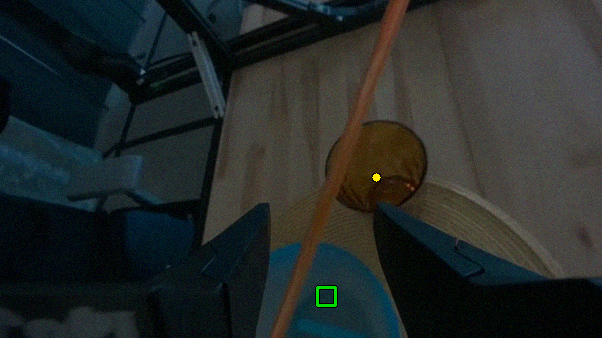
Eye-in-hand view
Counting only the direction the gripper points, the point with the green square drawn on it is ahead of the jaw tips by 17.4 cm.
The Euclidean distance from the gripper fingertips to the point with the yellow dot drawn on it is 24.7 cm.
